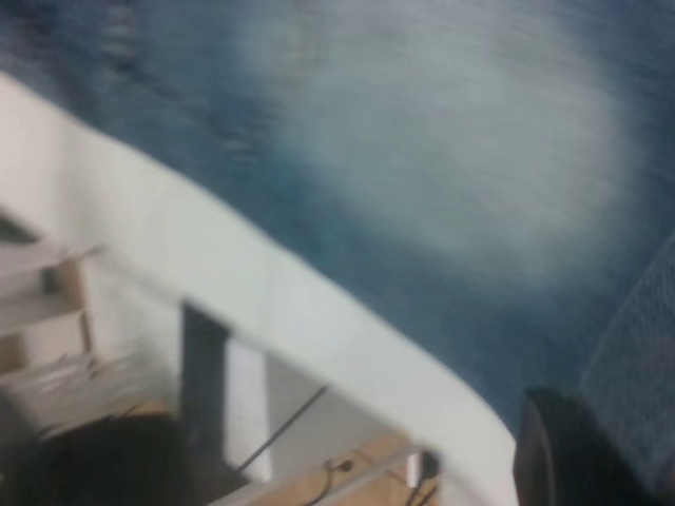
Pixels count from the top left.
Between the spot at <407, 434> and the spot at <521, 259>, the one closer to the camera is the spot at <521, 259>.
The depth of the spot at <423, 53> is 0.214 meters.
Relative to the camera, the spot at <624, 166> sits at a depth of 0.177 meters.
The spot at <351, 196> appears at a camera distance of 0.252 meters.
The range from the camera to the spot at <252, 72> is 0.278 meters.
